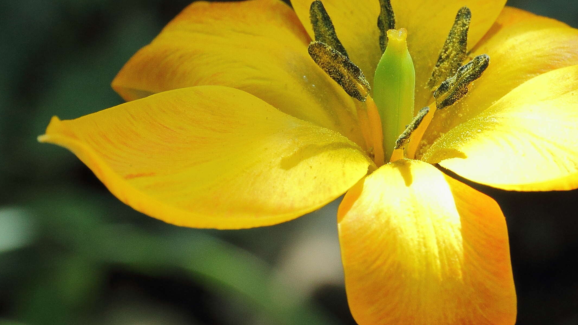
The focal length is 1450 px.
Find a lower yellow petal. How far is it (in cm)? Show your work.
Position in the image: (211, 159)
Endpoints: (40, 139), (363, 176)
Apparent span = sqrt((363 - 40)^2 + (176 - 139)^2) = 325 px
Physical span: about 3.8 cm
Depth = focal length * physical span / apparent span = 1450 * 3.8 / 325 = 17.0 cm
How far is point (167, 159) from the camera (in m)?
0.170
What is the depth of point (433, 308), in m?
0.161
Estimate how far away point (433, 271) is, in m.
0.164
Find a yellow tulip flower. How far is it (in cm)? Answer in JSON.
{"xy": [383, 69], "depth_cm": 18.9}
